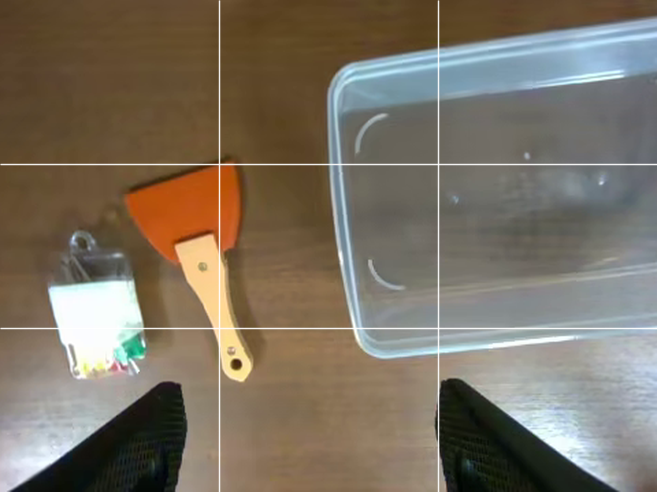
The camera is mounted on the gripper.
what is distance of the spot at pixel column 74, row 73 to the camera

From the viewpoint of this photo, the spot at pixel column 74, row 73 is 14.2 inches away.

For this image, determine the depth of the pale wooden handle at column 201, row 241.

Along the camera's viewing axis, the pale wooden handle at column 201, row 241 is 14.3 inches out.

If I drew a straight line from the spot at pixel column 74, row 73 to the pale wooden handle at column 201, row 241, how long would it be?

The distance of the spot at pixel column 74, row 73 from the pale wooden handle at column 201, row 241 is about 7.0 inches.

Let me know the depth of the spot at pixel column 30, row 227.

The z-distance from the camera to the spot at pixel column 30, row 227 is 14.9 inches.

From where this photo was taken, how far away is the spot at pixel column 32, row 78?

The range from the camera to the spot at pixel column 32, row 78 is 14.3 inches.

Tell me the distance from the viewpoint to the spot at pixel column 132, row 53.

The depth of the spot at pixel column 132, row 53 is 14.1 inches.

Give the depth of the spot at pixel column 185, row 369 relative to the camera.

The spot at pixel column 185, row 369 has a depth from the camera of 15.6 inches.

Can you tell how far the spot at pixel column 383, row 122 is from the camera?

The camera depth at the spot at pixel column 383, row 122 is 14.4 inches.

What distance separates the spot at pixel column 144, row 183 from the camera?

The spot at pixel column 144, row 183 has a depth from the camera of 14.7 inches.

